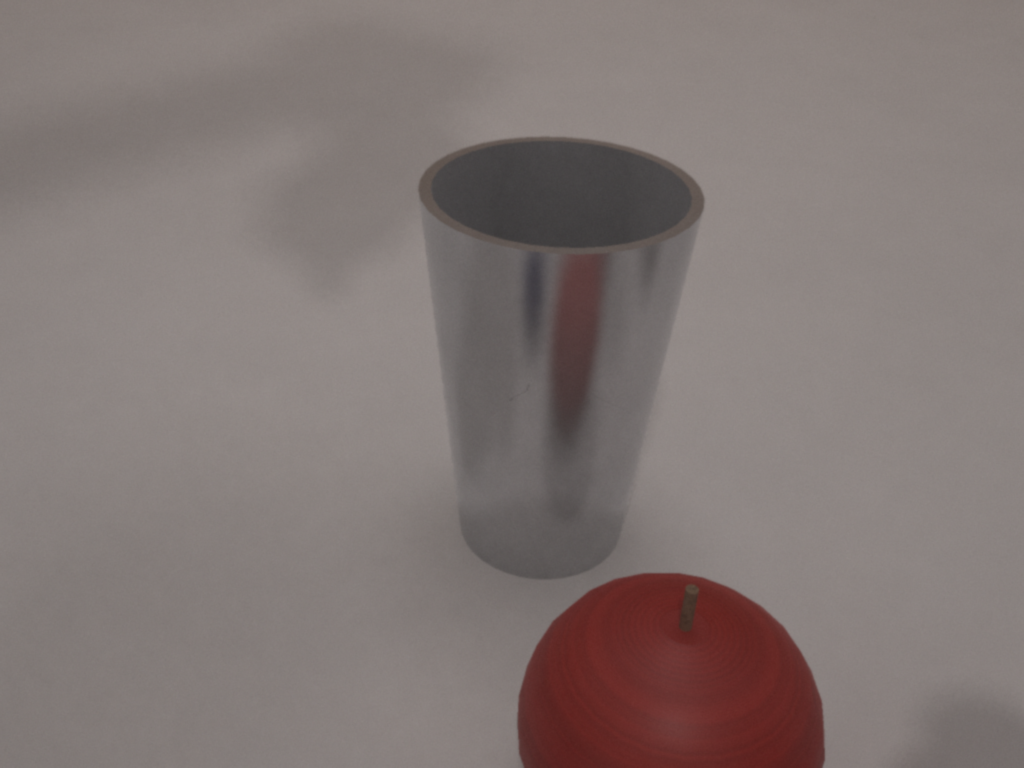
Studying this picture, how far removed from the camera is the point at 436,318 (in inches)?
10.17

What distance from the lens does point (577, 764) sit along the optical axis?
0.192 m

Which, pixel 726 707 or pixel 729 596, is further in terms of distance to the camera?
pixel 729 596

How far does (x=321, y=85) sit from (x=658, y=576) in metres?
0.493

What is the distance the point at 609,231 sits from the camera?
282mm

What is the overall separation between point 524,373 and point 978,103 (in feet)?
1.708

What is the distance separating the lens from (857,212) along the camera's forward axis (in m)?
0.501

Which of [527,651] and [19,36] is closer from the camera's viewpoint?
[527,651]

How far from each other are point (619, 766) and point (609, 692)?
0.043 feet

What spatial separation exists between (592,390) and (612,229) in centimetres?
5.7

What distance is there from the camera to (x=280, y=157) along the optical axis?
21.05 inches

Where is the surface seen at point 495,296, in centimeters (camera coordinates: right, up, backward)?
(-0.4, 2.0, -23.2)

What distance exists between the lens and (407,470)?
32.7 centimetres

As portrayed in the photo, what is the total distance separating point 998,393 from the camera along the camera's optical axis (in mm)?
374

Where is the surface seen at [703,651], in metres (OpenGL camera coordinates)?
(0.036, -0.050, -0.195)

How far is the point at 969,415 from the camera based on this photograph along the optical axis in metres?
0.362

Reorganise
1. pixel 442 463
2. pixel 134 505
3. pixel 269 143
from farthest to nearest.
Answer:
pixel 269 143 → pixel 442 463 → pixel 134 505
